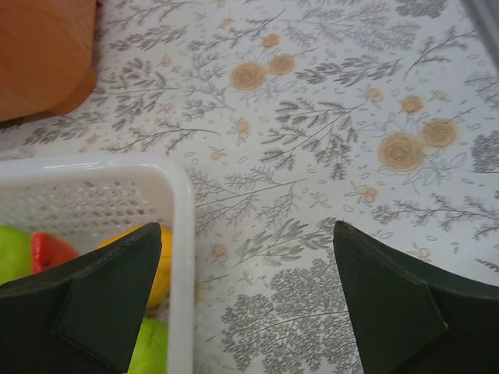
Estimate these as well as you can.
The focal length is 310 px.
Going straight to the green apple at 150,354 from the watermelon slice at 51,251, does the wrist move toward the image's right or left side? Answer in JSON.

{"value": "right"}

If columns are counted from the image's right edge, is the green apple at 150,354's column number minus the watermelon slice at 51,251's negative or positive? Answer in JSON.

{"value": "negative"}

